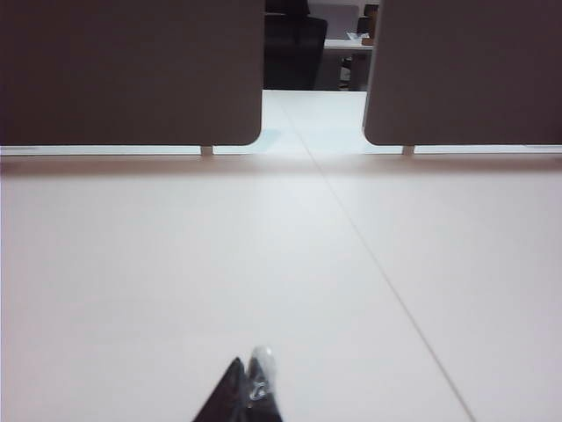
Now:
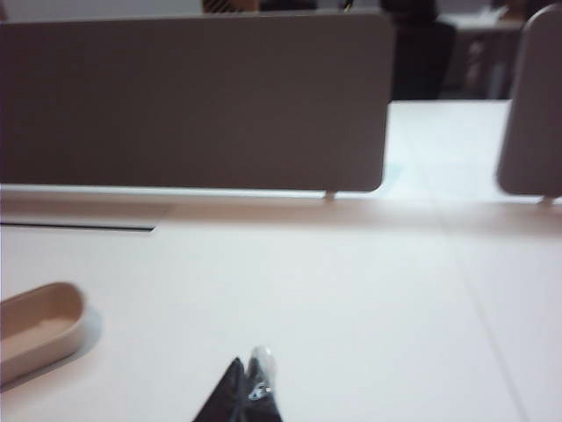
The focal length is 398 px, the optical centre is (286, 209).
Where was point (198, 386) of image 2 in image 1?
[36, 316]
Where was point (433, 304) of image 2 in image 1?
[312, 225]
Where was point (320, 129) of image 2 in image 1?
[192, 72]
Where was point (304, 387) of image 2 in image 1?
[174, 302]
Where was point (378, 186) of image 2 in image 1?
[256, 139]
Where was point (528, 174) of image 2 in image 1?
[390, 124]
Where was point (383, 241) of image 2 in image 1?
[262, 183]
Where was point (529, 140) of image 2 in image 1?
[390, 89]
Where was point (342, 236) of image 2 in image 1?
[220, 181]
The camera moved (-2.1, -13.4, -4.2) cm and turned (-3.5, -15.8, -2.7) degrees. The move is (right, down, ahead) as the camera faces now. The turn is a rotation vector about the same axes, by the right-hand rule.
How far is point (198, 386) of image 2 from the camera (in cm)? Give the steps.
In image 1: (36, 316)
Lens distortion: small
Without the rotation = (36, 316) rotated by (3.5, 15.8, 2.7) degrees = (168, 271)
Disparity in y = 271 − 386 = -115 px
Pixels from centre = 271 − 209 = 62 px
Depth = (focal length × move down − pixels from centre × move ahead) ÷ disparity = (398 × (-13.4) − 62 × (-4.2)) ÷ (-115) = (-5333.2 − (-260.4)) ÷ (-115) = -5072.8 ÷ (-115) = 44.1 cm
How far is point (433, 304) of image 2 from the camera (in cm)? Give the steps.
In image 1: (312, 225)
Lens distortion: small
Without the rotation = (312, 225) rotated by (3.5, 15.8, 2.7) degrees = (427, 205)
Disparity in y = 205 − 304 = -99 px
Pixels from centre = 205 − 209 = -4 px
Depth = (focal length × move down − pixels from centre × move ahead) ÷ disparity = (398 × (-13.4) − (-4) × (-4.2)) ÷ (-99) = (-5333.2 − 16.8) ÷ (-99) = -5350 ÷ (-99) = 54.0 cm
